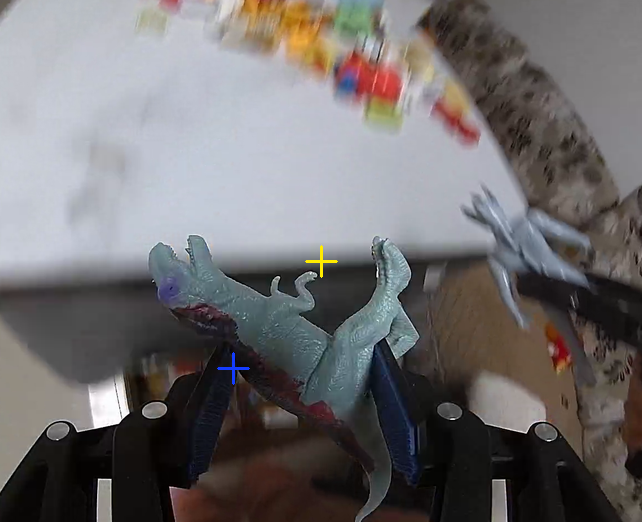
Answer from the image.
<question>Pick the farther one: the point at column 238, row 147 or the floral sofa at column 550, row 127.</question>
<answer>floral sofa at column 550, row 127</answer>
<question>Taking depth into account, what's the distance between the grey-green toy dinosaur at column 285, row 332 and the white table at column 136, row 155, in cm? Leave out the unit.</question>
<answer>19.9</answer>
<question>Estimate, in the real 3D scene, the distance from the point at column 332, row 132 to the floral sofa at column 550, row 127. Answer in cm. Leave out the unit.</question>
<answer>141.4</answer>
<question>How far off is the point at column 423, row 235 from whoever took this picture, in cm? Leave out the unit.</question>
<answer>33.9</answer>
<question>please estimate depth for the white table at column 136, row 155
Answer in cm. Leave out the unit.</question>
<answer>21.9</answer>
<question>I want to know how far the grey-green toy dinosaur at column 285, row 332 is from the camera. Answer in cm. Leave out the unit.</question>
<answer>10.6</answer>
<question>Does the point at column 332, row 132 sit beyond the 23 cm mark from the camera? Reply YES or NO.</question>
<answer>YES</answer>
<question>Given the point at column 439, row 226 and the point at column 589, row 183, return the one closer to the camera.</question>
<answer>point at column 439, row 226</answer>
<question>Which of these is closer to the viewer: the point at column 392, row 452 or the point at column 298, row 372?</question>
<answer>point at column 392, row 452</answer>
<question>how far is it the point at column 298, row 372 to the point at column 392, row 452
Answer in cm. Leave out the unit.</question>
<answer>3.8</answer>
